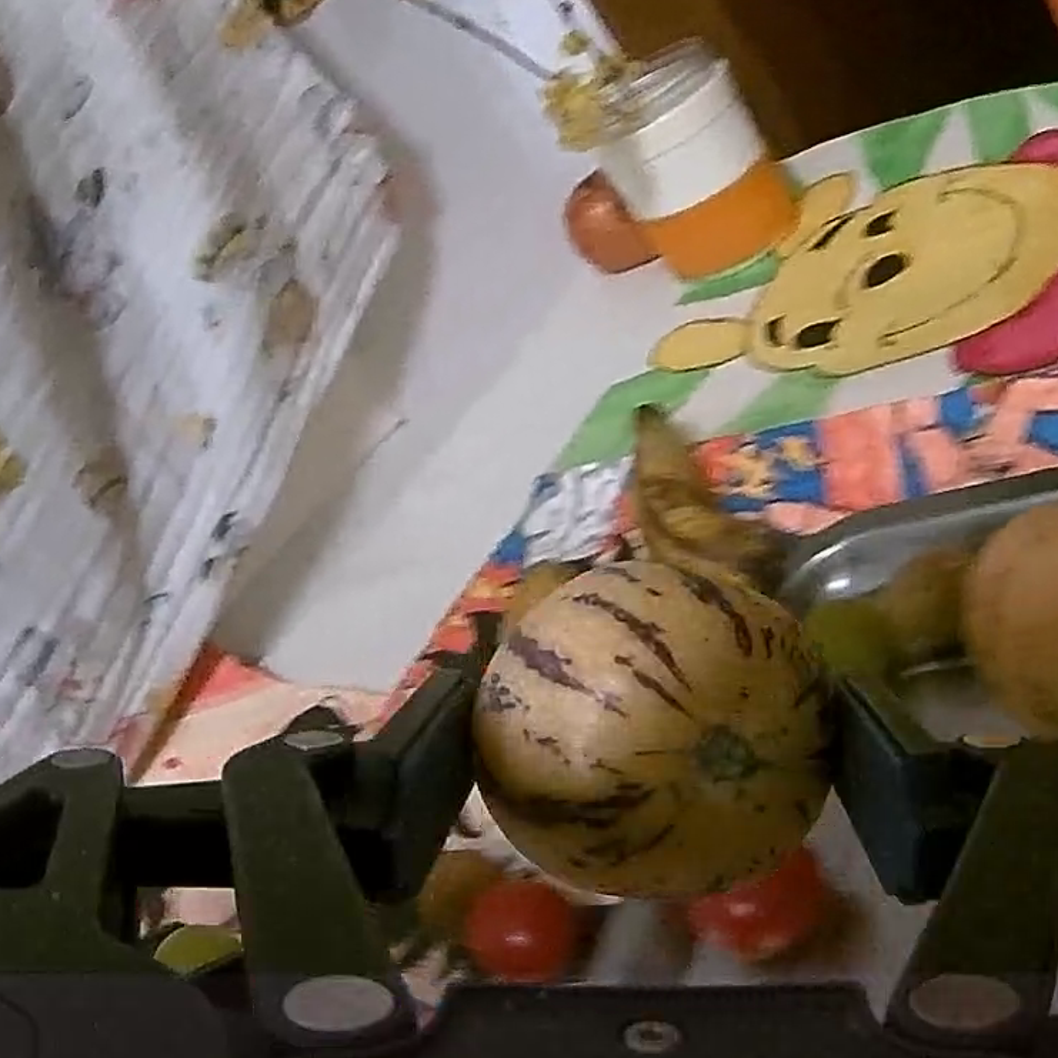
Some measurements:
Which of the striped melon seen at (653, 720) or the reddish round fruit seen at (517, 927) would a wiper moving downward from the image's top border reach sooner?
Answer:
the striped melon
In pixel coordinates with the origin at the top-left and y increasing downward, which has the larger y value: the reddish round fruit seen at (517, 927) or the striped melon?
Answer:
the reddish round fruit
